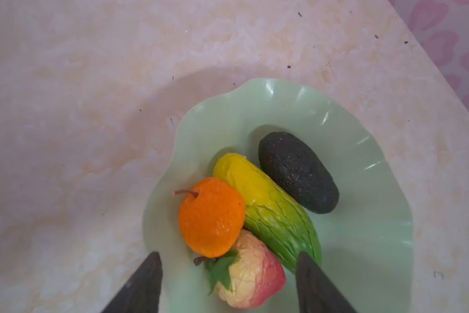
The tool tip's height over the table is 12.3 cm.
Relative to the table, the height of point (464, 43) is 2.3 cm.
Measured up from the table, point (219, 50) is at 0.0 cm.
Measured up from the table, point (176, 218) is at 5.0 cm.
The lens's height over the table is 22.5 cm.
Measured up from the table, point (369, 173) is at 5.0 cm.
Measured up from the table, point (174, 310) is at 6.4 cm.
